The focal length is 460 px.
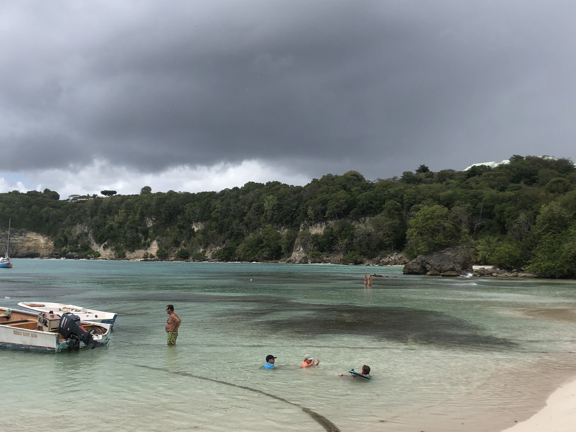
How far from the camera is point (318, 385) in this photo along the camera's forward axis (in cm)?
1020

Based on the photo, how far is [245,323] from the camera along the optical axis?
2076 centimetres

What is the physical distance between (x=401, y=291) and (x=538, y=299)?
36.5ft

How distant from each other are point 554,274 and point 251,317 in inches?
1882

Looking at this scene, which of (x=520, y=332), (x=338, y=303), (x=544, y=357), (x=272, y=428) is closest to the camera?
(x=272, y=428)

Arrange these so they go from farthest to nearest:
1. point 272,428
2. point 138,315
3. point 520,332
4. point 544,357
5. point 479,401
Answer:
point 138,315 → point 520,332 → point 544,357 → point 479,401 → point 272,428

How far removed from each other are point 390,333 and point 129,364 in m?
10.1

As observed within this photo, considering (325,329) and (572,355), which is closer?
(572,355)

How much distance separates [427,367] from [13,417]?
955 cm

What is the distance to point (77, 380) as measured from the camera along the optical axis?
10870mm

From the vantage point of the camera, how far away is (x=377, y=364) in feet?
40.7

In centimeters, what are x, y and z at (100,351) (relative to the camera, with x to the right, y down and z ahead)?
(-610, 441, 1464)

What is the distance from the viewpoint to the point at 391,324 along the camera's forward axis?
67.6ft

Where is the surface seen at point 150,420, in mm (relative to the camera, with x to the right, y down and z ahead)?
(-2413, 3596, 7836)

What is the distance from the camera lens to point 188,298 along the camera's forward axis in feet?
109

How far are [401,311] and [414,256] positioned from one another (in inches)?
2212

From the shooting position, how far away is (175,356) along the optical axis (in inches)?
539

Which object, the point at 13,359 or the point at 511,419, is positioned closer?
the point at 511,419

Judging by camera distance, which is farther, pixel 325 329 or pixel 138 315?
pixel 138 315

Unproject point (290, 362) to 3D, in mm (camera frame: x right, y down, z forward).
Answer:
(75, 4154, 12763)

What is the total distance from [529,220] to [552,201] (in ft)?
17.7

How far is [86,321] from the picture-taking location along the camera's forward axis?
17.1 m

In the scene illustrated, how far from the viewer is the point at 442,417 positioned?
313 inches
